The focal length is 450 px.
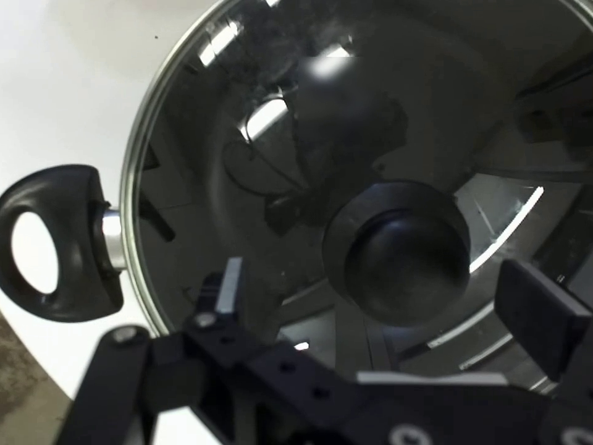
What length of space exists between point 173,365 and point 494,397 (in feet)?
0.237

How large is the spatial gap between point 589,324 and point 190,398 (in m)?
0.104

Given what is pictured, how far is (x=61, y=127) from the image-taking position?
314mm

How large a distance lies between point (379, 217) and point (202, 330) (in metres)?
0.090

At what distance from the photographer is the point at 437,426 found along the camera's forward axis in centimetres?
8.5

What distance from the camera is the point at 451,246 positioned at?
6.84 inches

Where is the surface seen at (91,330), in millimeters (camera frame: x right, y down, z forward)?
(-167, 88, 365)

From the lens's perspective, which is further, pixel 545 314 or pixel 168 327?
pixel 168 327

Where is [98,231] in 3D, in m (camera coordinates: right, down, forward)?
(-0.102, 0.005, 0.230)

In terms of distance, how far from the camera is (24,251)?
1.127 ft

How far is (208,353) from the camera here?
0.343 ft

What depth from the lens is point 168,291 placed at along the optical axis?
254mm

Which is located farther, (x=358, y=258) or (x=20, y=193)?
(x=20, y=193)

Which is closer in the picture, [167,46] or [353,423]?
[353,423]

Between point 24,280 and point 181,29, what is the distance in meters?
0.179

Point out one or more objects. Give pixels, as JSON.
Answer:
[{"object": "glass lid", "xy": [396, 148]}]

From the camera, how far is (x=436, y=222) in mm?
174

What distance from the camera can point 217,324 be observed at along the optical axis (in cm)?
11.5
